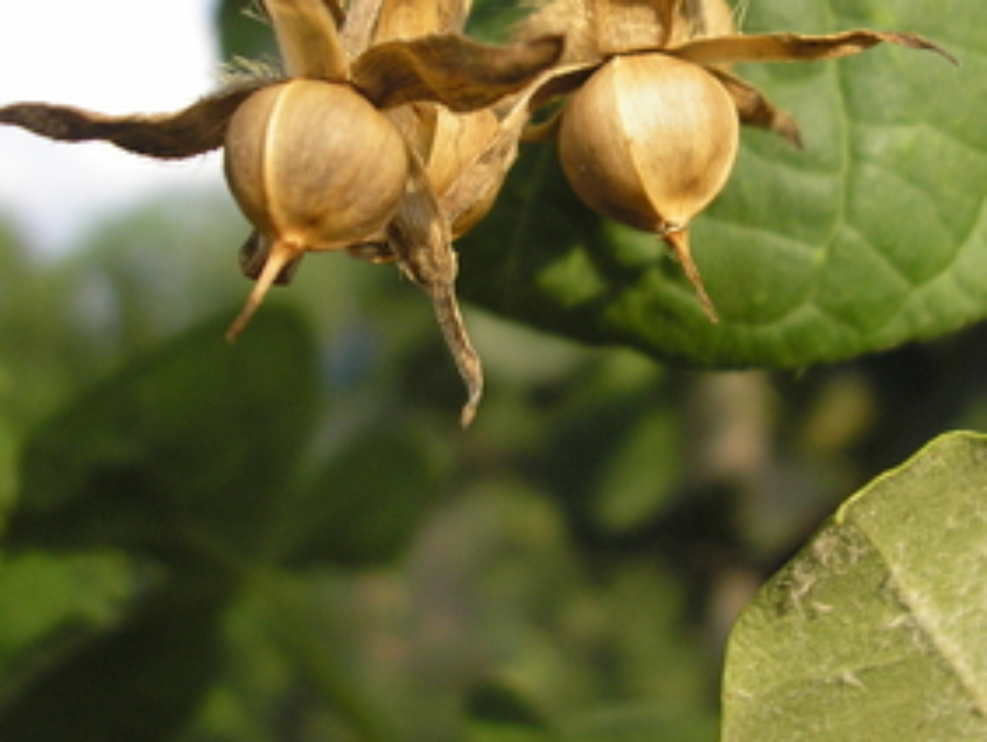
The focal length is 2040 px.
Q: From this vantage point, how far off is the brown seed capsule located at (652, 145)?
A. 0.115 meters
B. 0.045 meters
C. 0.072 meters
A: A
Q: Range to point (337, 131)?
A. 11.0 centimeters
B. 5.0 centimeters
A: A
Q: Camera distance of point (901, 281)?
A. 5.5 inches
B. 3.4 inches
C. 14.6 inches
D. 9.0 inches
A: A
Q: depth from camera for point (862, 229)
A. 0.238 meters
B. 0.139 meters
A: B
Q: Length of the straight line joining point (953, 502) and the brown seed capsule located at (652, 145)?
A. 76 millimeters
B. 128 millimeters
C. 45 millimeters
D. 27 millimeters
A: D
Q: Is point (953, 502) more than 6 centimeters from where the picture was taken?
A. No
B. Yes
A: B
